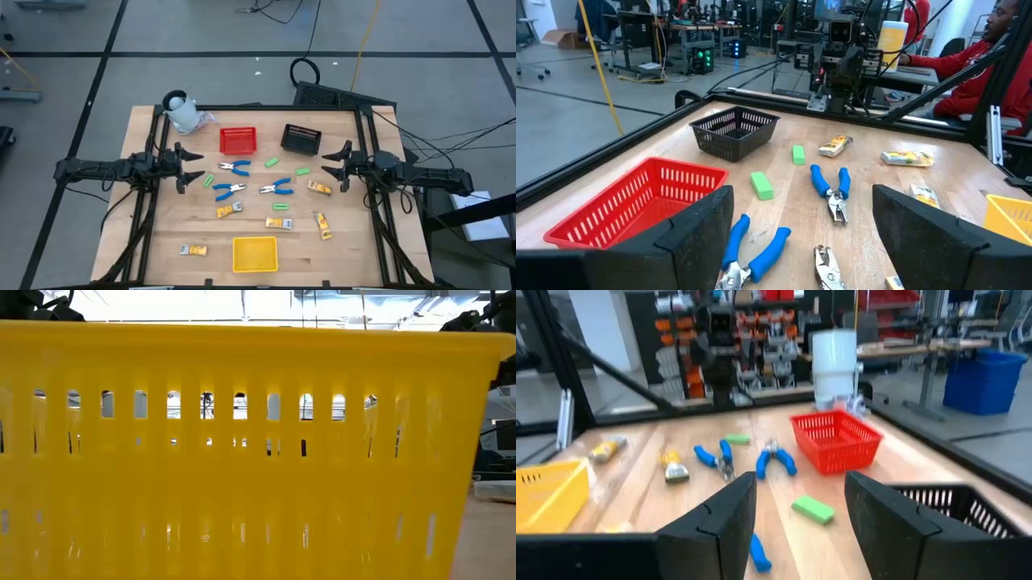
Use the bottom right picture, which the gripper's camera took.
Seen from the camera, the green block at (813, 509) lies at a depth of 0.334 metres.
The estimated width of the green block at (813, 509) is 0.028 metres.
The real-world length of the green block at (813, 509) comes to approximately 0.055 metres.
